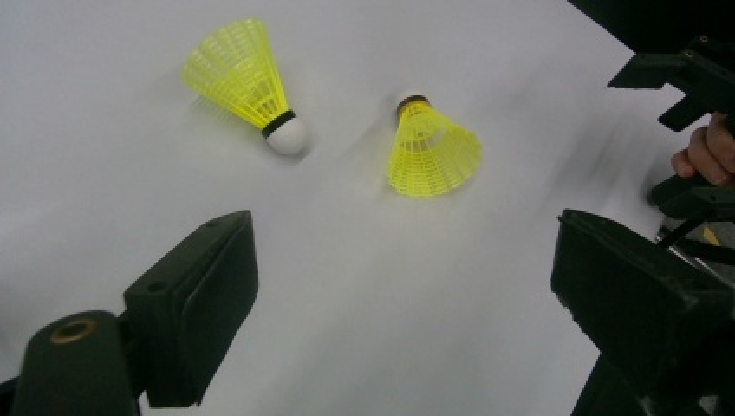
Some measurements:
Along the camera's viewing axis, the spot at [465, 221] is 28 cm out.
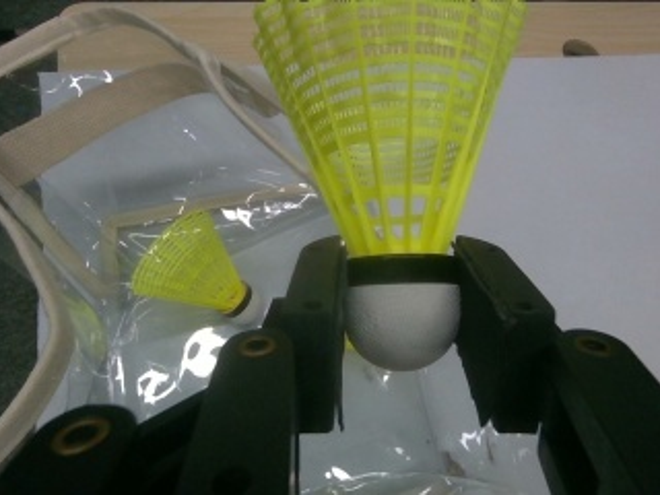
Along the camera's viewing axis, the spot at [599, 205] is 41 cm out.
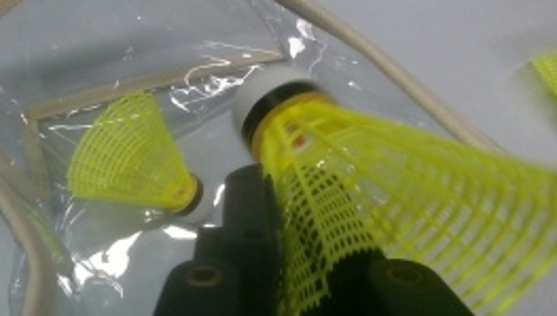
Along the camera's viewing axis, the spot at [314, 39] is 35 cm out.
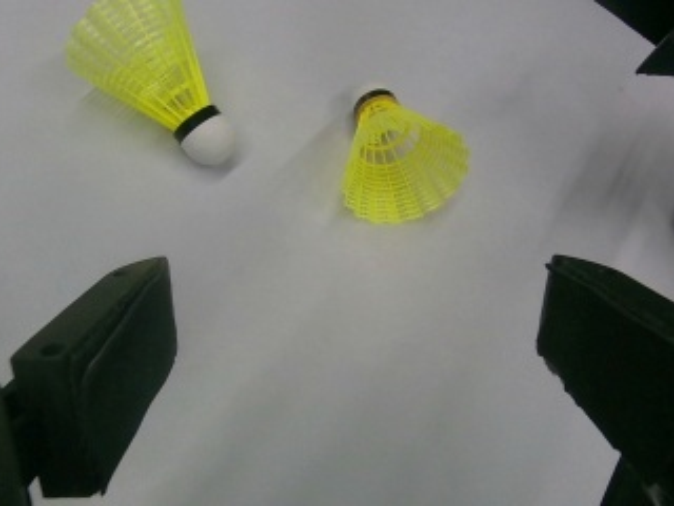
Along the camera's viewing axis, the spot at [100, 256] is 20 cm out.
